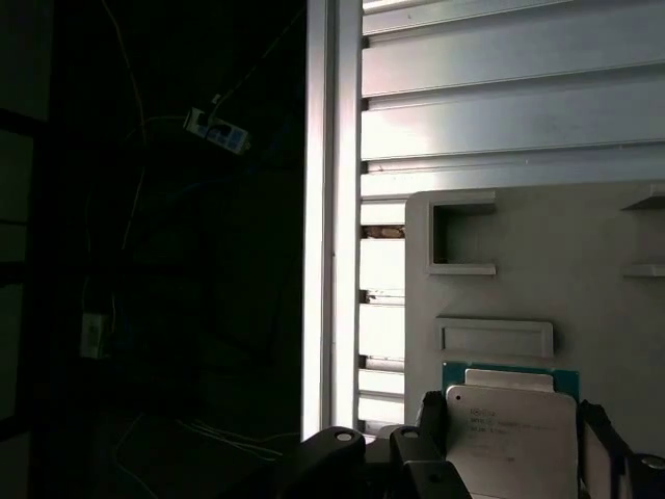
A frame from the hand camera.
Determine the distance from point x=374, y=366 to point x=312, y=99.
[A] 168 mm
[B] 109 mm
Answer: A
How far off is point x=547, y=158 from whoever took this picture?
[A] 96 mm
[B] 203 mm
[C] 46 mm
Answer: B
Is point x=396, y=284 nearer to the camera than point x=163, y=462, or the other way round?
[A] point x=396, y=284
[B] point x=163, y=462
Answer: A
Range to point x=374, y=366?
[A] 241 mm
[B] 51 mm
[C] 527 mm
[D] 111 mm
Answer: A
Say how far point x=585, y=34 is from point x=396, y=284.
[A] 327 mm
[B] 1458 mm
[C] 155 mm
[D] 691 mm
Answer: C
Point x=312, y=99 — depth?
[A] 182 mm
[B] 258 mm
Answer: B
depth from camera for point x=506, y=89
[A] 125 mm
[B] 73 mm
[C] 214 mm
Answer: C
